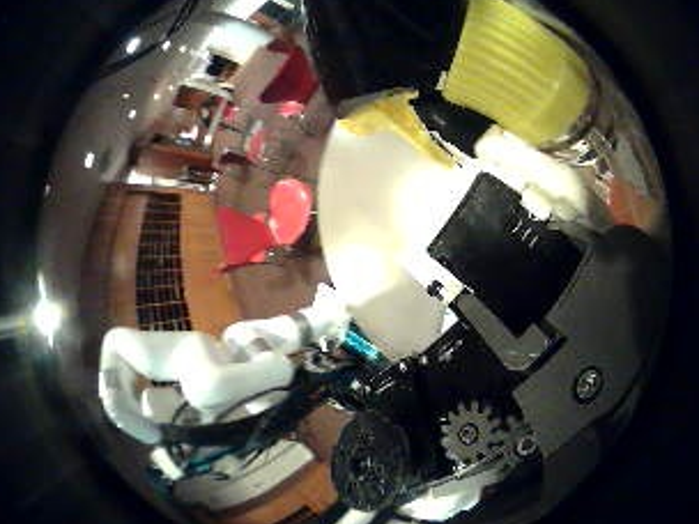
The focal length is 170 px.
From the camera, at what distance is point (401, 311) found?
34.9 cm

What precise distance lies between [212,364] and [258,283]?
225.1 cm

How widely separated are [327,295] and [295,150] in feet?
6.092

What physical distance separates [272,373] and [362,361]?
0.334m

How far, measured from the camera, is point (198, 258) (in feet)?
8.154

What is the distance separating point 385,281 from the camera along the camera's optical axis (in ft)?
1.208

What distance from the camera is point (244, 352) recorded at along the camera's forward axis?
28.0 cm

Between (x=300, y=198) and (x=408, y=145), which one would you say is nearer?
(x=408, y=145)

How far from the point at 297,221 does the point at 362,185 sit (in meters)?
0.718

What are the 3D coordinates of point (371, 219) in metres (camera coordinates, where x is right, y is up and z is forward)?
(0.048, 0.094, 0.381)

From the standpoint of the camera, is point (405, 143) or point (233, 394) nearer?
point (233, 394)

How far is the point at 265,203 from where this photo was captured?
202.1 centimetres

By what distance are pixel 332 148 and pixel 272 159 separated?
6.776 feet

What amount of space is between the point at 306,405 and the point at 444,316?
598 mm

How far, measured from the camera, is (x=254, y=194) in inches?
86.40

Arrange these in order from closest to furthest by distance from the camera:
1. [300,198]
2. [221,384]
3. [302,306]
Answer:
[221,384] < [300,198] < [302,306]

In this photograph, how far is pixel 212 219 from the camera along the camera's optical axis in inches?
120.05

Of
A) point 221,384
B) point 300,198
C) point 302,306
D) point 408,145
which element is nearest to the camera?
point 221,384

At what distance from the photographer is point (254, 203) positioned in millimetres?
2187

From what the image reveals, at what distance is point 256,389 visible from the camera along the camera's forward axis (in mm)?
232

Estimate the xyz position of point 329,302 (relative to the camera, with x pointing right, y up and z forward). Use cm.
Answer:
(-5.9, -12.2, 52.4)

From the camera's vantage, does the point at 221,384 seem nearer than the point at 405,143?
Yes

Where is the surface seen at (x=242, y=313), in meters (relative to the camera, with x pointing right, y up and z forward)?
(-1.800, -0.875, 2.630)
